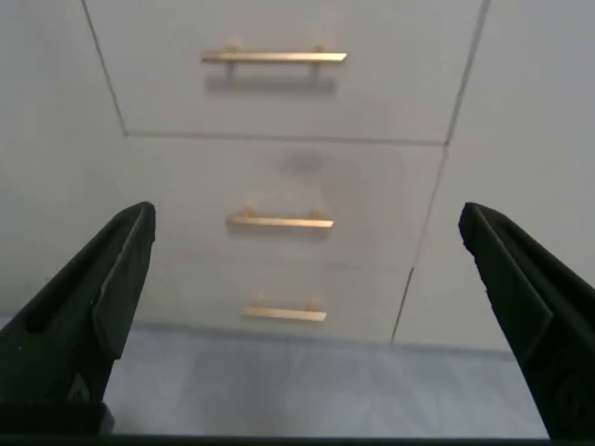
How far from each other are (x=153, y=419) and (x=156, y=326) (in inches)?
7.68

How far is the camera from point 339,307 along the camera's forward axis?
0.743 m

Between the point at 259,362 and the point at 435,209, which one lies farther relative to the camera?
the point at 259,362

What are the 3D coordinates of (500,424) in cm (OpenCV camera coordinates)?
(35.0, 34.9, 70.8)

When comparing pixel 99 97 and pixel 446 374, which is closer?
pixel 99 97

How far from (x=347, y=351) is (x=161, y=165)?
0.513 meters

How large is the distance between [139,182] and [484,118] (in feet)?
1.454

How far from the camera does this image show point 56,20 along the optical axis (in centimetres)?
40.5

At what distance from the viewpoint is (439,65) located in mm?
414

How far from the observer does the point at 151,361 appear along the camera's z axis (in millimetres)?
799

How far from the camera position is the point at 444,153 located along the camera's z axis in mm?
491

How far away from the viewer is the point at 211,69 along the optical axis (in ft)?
1.427

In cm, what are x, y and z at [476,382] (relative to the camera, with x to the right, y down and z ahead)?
(33.0, 29.5, 75.8)

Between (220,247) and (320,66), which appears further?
(220,247)

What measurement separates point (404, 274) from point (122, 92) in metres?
0.485

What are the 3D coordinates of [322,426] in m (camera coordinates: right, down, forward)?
(0.044, 0.360, 0.712)

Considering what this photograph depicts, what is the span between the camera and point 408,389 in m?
0.752

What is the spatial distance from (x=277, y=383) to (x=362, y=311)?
8.40 inches

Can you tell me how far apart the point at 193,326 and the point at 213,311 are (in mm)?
92

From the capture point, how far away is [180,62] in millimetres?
431

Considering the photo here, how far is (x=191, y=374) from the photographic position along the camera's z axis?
77.7cm
